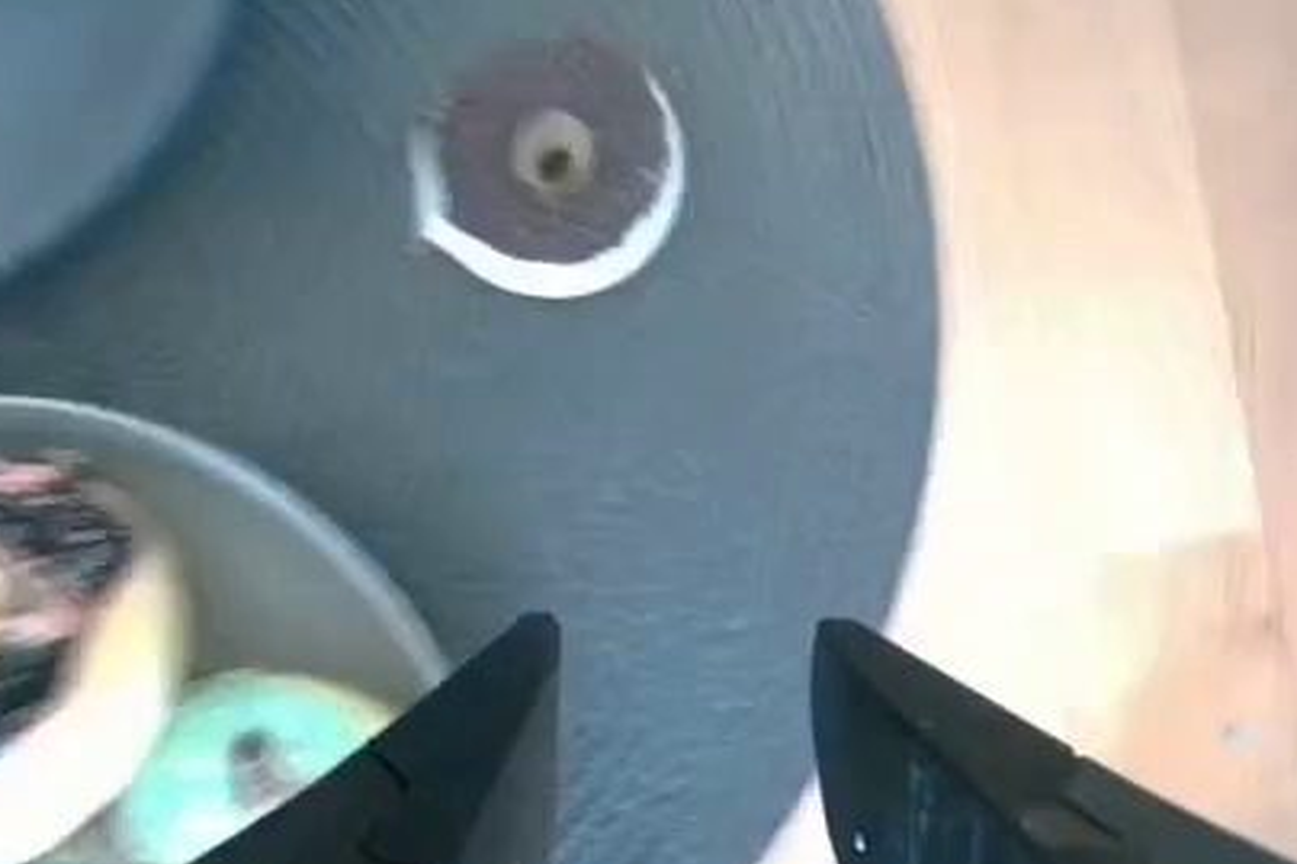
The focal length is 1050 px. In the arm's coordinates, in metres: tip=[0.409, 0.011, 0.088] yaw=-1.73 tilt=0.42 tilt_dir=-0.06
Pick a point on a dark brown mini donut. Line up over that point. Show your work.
Dark brown mini donut: at (550, 158)
Spot straight below the gripper: (672, 638)
Error right in the picture ~ -0.024 m
Error up in the picture ~ 0.094 m
Picture right, in the arm's axes = (cos(yaw), sin(yaw)) = (cos(-1.73), sin(-1.73)) = (-0.159, -0.987)
Picture up, in the arm's axes = (-sin(yaw), cos(yaw)) = (0.987, -0.159)
Move = error right * picture right + error up * picture up = -0.024 * (-0.159, -0.987) + 0.094 * (0.987, -0.159) = (0.097, 0.009) m
New position = tip + move = (0.409, 0.011) + (0.097, 0.009) = (0.506, 0.020) m
Distance to move = sqrt(0.097**2 + 0.009**2) = 0.097 m
Lined up to begin with (within 0.02 m)? 0.097 >= 0.02, so no
